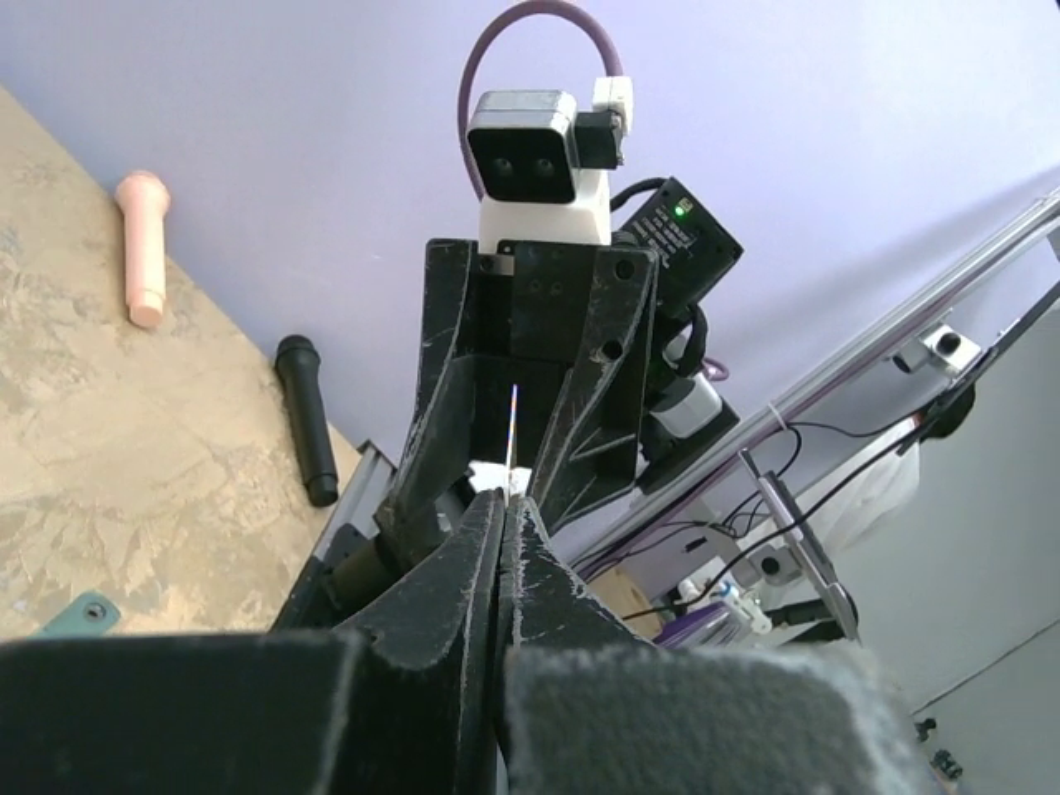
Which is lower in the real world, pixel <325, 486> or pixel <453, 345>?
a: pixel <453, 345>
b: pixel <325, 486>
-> b
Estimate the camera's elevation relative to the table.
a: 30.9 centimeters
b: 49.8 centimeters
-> a
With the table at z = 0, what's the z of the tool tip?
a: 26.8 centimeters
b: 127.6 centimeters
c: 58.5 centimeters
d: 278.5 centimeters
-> a
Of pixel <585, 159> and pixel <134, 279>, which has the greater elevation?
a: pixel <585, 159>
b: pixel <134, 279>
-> a
